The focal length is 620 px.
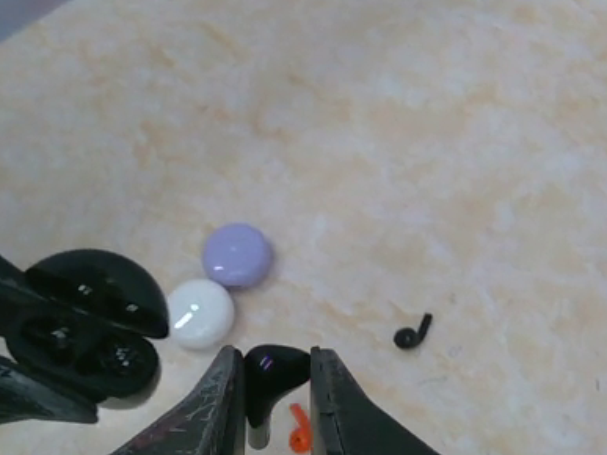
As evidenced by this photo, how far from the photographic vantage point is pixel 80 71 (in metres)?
0.570

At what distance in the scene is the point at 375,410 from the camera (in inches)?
3.98

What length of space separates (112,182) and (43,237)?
0.069m

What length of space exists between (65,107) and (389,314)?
0.341 metres

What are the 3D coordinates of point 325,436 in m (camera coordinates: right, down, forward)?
(0.003, 0.032, 0.092)

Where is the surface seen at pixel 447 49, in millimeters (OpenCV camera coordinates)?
(125, -153, 543)

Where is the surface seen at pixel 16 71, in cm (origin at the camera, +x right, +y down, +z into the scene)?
(-26.6, -14.4, 57.8)

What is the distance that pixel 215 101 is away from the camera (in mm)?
536

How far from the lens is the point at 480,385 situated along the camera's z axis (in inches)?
15.33

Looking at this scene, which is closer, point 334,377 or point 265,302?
point 334,377

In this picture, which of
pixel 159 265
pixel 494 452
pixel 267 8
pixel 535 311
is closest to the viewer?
pixel 494 452

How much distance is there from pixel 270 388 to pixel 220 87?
17.31 inches

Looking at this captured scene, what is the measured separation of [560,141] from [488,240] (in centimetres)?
10.8

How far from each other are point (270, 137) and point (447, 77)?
0.517 ft

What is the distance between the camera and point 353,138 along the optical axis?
502 millimetres

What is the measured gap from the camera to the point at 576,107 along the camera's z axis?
49.9 centimetres

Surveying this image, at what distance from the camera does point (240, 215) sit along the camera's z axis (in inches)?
18.64

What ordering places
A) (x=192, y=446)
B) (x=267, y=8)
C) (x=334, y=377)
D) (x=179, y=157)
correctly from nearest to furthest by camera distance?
(x=192, y=446) < (x=334, y=377) < (x=179, y=157) < (x=267, y=8)

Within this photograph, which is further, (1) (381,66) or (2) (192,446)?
(1) (381,66)

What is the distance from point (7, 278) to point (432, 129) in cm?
37.5

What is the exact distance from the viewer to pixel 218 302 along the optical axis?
0.415 m

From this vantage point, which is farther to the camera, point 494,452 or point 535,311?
point 535,311

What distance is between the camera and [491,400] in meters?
0.384
